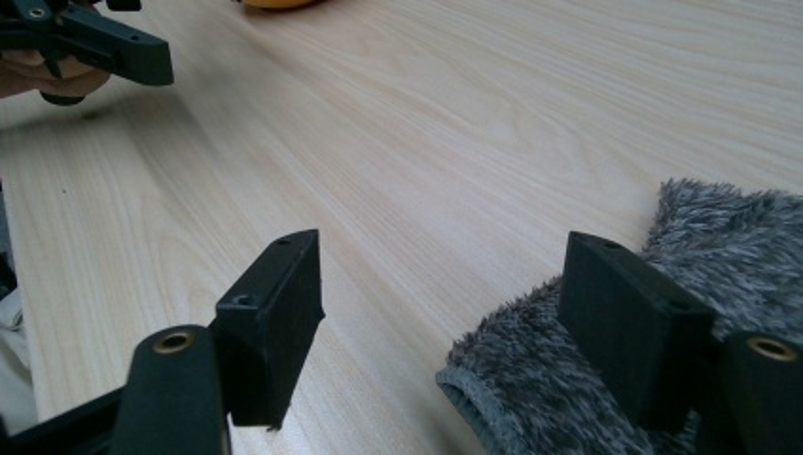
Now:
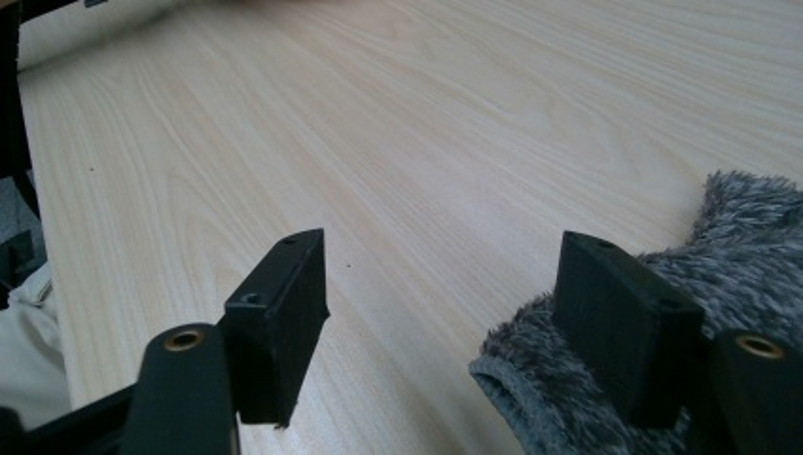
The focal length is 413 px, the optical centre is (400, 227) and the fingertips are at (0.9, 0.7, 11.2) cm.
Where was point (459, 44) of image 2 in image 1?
[429, 59]
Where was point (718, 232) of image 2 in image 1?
[670, 237]
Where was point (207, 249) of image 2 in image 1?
[180, 269]
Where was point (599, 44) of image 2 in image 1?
[562, 57]
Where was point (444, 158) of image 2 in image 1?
[414, 172]
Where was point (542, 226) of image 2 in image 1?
[508, 236]
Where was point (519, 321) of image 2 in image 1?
[483, 330]
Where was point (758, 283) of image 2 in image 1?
[703, 287]
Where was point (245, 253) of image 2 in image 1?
[219, 272]
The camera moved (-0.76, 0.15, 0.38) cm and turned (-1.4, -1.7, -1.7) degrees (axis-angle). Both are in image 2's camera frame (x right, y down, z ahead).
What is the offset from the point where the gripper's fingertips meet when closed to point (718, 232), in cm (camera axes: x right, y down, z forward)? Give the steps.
Same point in image 1: (670, 237)
Lens distortion: small
Corrected for the turn = (670, 237) rotated by (1.4, 1.7, 1.7) degrees = (687, 235)
Parallax in x = 687 - 718 = -31 px
Pixels from centre = 687 - 400 = 287 px
Depth = (focal length × move right - pixels from centre × move ahead) / parallax = (413 × (-0.76) - 287 × 0.38) / (-31) = (-313.88 - 109.06) / (-31) = -422.94 / (-31) = 13.6 cm
Right of the camera = (x - centre x) × depth / focal length = (718 - 400) × 13.6 / 413 = 10.5 cm
Down from the camera = (y - centre y) × depth / focal length = (232 - 227) × 13.6 / 413 = 0.2 cm
Offset = (right, down, depth) - fingertips = (10.5, 0.2, 13.6) - (0.9, 0.7, 11.2) = (9.6, -0.5, 2.4) cm
Is that point where the fingertips would close? no
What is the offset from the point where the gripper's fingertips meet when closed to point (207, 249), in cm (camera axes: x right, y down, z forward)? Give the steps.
Same point in image 1: (180, 269)
Lens distortion: small
Corrected for the turn = (180, 269) rotated by (1.4, 1.7, 1.7) degrees = (195, 252)
Parallax in x = 195 - 207 = -12 px
Pixels from centre = 195 - 400 = -205 px
Depth = (focal length × move right - pixels from centre × move ahead) / parallax = (413 × (-0.76) - (-205) × 0.38) / (-12) = (-313.88 - (-77.9)) / (-12) = -235.98 / (-12) = 19.7 cm
Right of the camera = (x - centre x) × depth / focal length = (207 - 400) × 19.7 / 413 = -9.2 cm
Down from the camera = (y - centre y) × depth / focal length = (249 - 227) × 19.7 / 413 = 1.0 cm
Offset = (right, down, depth) - fingertips = (-9.2, 1.0, 19.7) - (0.9, 0.7, 11.2) = (-10.1, 0.3, 8.5) cm
Is that point where the fingertips would close? no
